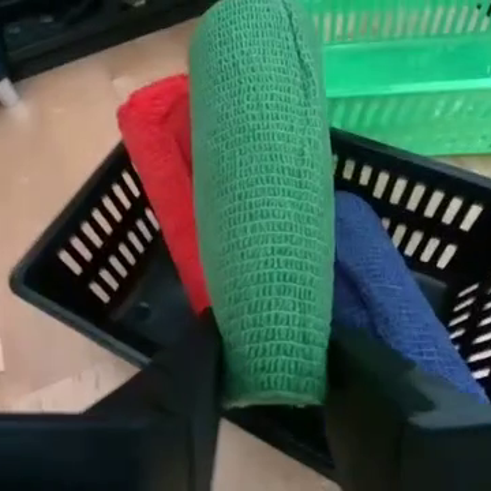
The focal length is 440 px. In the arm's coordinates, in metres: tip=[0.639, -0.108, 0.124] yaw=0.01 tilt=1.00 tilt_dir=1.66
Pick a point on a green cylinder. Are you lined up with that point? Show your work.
Green cylinder: pixel (261, 205)
Spot straight below the gripper: (261, 326)
Gap right in the picture ≈ 0.002 m
Gap up in the picture ≈ 0.009 m
Picture right, in the arm's axes = (cos(yaw), sin(yaw)) = (cos(0.01), sin(0.01)) = (1.000, 0.010)
Picture up, in the arm's axes = (-sin(yaw), cos(yaw)) = (-0.010, 1.000)
Move = gap right × picture right + gap up × picture up = 0.002 × (1.000, 0.010) + 0.009 × (-0.010, 1.000) = (0.002, 0.009) m
New position = tip + move = (0.639, -0.108) + (0.002, 0.009) = (0.641, -0.099) m
Length of the move = √(0.002² + 0.009²) = 0.009 m
Lined up (within 0.02 m)? 0.009 < 0.02, so yes
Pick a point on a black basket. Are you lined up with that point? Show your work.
Black basket: pixel (75, 259)
Spot straight below the gripper: (261, 326)
Gap right in the picture ≈ -0.072 m
Gap up in the picture ≈ 0.052 m
Picture right, in the arm's axes = (cos(yaw), sin(yaw)) = (cos(0.01), sin(0.01)) = (1.000, 0.010)
Picture up, in the arm's axes = (-sin(yaw), cos(yaw)) = (-0.010, 1.000)
Move = gap right × picture right + gap up × picture up = -0.072 × (1.000, 0.010) + 0.052 × (-0.010, 1.000) = (-0.073, 0.051) m
New position = tip + move = (0.639, -0.108) + (-0.073, 0.051) = (0.566, -0.057) m
Length of the move = √((-0.073)² + 0.051²) = 0.089 m
Lined up (within 0.02 m)? 0.089 ≥ 0.02, so no
